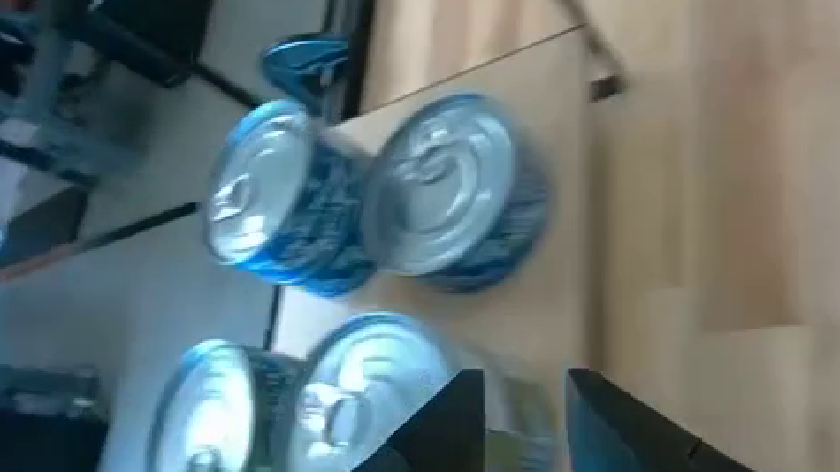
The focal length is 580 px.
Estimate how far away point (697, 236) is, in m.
0.252
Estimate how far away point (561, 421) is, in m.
0.217
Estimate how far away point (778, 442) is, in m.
0.211
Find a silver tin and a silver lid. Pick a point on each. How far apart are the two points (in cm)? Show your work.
Silver tin: at (230, 388), depth ≈ 23.4 cm
Silver lid: at (442, 177), depth ≈ 24.5 cm
Difference across the image ≈ 12.3 cm
Depth difference = 24.5 - 23.4 = 1.1 cm
Total distance = sqrt(difference across the image^2 + depth difference^2) = sqrt(12.3^2 + 1.1^2) = 12.3 cm
